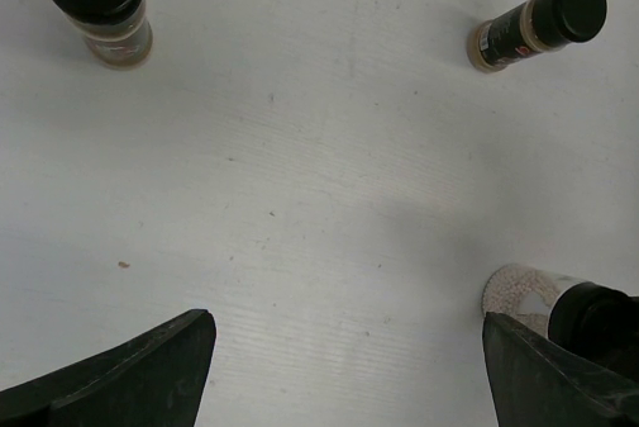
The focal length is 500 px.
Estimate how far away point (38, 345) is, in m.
0.322
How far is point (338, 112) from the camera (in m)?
0.368
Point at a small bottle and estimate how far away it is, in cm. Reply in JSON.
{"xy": [566, 14], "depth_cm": 30.2}
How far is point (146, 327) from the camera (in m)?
0.344
